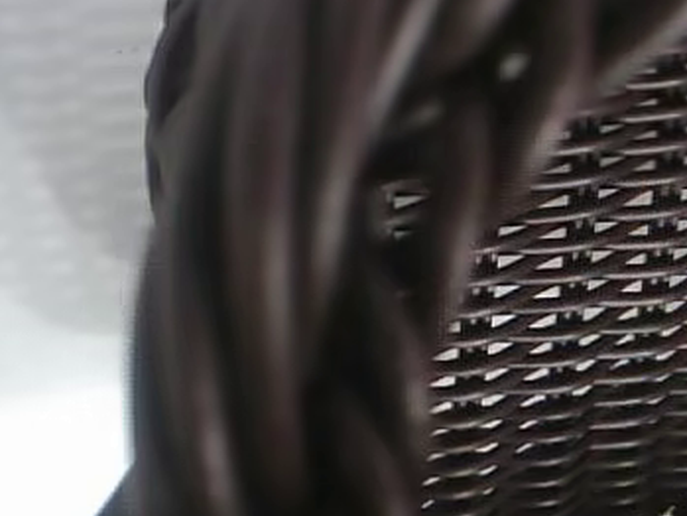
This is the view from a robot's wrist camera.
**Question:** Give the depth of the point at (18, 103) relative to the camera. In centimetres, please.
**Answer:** 22 centimetres

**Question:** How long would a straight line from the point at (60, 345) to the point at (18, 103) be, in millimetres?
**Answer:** 59 millimetres

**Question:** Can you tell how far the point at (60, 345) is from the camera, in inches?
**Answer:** 9 inches

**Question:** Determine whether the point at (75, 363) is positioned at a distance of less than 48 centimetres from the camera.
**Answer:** yes

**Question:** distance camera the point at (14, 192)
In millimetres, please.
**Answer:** 226 millimetres

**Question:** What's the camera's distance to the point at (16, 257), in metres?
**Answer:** 0.23 metres

